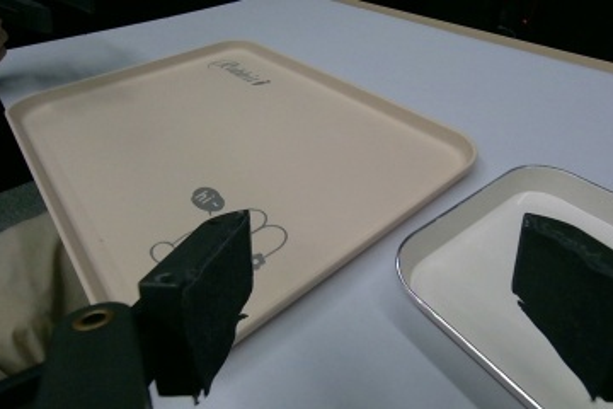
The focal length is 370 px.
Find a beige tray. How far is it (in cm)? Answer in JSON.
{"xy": [242, 145], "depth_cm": 31.4}
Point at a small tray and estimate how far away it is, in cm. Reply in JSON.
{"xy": [462, 222], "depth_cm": 23.1}
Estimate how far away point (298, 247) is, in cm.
22.6
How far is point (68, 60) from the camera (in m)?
0.481
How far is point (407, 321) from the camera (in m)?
0.190
